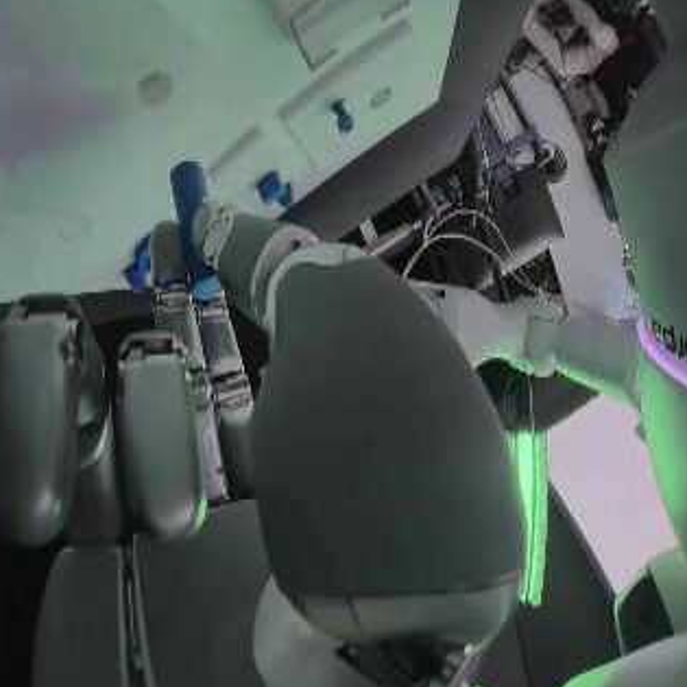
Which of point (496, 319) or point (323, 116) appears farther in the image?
point (496, 319)

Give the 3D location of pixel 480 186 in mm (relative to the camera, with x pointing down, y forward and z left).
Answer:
(-322, 703, -376)

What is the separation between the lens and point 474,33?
20.9 centimetres

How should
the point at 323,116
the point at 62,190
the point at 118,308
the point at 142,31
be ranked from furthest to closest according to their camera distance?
the point at 118,308 > the point at 323,116 > the point at 62,190 > the point at 142,31

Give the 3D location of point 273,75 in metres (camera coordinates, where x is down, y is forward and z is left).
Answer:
(-0.130, 0.144, 0.037)

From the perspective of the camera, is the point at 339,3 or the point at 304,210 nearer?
the point at 339,3

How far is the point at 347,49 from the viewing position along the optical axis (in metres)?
0.153

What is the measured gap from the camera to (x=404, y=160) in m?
0.449

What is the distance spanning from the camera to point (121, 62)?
7.5cm

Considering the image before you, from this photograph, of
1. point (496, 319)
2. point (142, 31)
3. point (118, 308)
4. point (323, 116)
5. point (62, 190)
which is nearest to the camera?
point (142, 31)

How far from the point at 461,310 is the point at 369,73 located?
13.06 inches

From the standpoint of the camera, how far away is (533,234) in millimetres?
1329

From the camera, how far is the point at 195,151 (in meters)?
0.161

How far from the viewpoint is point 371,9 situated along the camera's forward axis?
11.9cm

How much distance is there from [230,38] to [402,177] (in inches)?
19.01

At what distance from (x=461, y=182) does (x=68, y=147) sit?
848mm

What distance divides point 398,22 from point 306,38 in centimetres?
8.6

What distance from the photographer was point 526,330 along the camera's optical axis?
510 millimetres

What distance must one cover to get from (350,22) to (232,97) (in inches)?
3.02

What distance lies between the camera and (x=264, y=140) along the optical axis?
0.198 meters

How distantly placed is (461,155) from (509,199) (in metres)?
0.915

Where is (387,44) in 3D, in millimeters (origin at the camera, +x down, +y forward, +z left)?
(-168, 168, -40)

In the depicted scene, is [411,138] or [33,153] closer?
[33,153]
